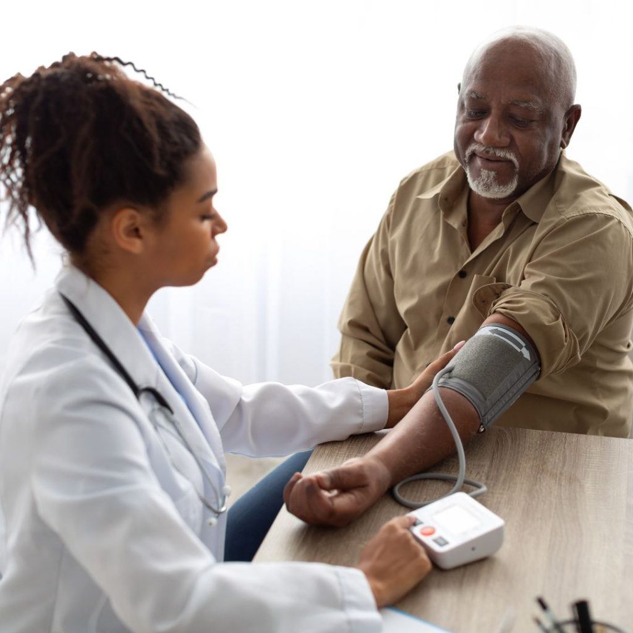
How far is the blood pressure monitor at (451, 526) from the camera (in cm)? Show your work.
Endpoints: (426, 551), (501, 518)
Actual span ≈ 10.1 cm
Apparent span = sqrt((501 - 426)^2 + (551 - 518)^2) = 82 px
Focal length ≈ 770 px
Distance = focal length * actual span / apparent span = 770 * 10.1 / 82 = 94.8 cm
